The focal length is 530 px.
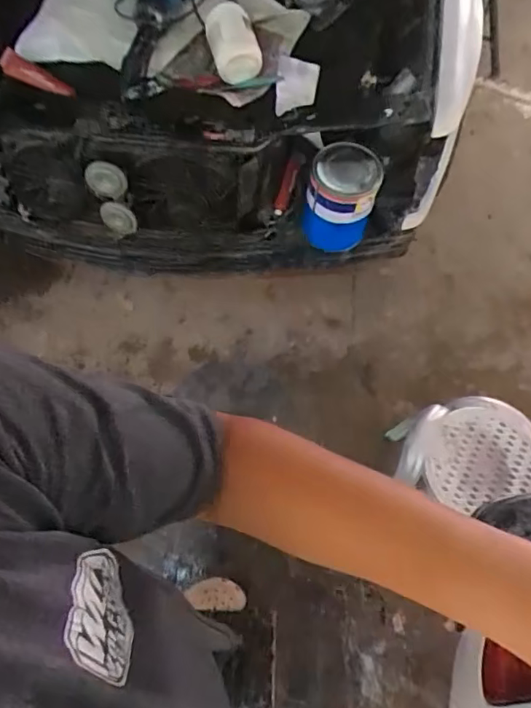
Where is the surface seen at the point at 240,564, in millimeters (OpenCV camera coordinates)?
(-68, 565, 1403)

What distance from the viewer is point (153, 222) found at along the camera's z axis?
4.384 feet

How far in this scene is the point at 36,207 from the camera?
137.4 cm

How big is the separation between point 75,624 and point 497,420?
1.10m

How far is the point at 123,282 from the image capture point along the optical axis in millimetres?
2005

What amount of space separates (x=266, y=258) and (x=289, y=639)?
3.278ft

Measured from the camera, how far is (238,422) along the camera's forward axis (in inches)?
16.18

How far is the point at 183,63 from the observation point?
4.154 feet

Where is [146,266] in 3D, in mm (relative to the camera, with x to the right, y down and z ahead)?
(-327, -239, 1455)

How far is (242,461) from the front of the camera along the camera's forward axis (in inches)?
14.92

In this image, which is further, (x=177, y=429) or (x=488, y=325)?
(x=488, y=325)

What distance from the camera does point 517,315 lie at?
1844mm

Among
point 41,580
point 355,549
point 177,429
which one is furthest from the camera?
point 177,429

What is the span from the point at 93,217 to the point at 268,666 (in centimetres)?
110.2

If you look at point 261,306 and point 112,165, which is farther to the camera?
point 261,306

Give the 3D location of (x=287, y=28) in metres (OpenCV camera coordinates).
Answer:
(0.053, -0.789, 1.303)

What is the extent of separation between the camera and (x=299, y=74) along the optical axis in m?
1.30

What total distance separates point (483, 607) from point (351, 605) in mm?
1227

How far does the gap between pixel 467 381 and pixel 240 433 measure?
4.838 ft

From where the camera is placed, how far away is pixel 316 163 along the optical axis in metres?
1.38

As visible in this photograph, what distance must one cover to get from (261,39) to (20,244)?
0.84 meters

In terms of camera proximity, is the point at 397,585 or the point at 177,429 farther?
the point at 177,429

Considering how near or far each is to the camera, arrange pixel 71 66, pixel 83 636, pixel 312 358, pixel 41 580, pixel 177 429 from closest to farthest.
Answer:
pixel 41 580 < pixel 83 636 < pixel 177 429 < pixel 71 66 < pixel 312 358
